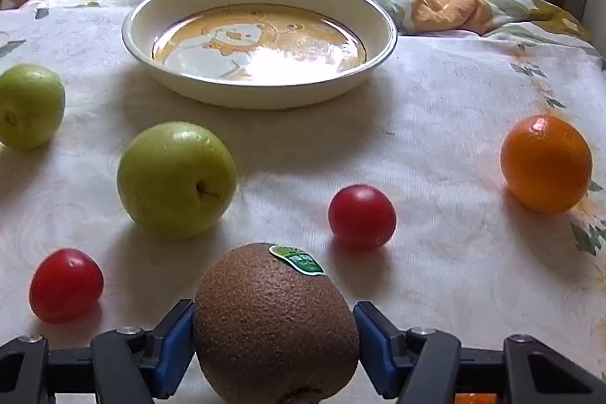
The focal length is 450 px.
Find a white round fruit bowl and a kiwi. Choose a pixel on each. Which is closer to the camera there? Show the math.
White round fruit bowl: pixel (335, 3), depth ≈ 35.0 cm
Kiwi: pixel (274, 332), depth ≈ 11.0 cm
Comparison: 11.0 < 35.0
Closer to the camera: kiwi
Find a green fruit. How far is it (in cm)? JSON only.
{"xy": [25, 99], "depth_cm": 22.2}
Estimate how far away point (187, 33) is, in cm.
33.5
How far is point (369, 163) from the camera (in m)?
0.247
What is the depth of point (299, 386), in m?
0.110
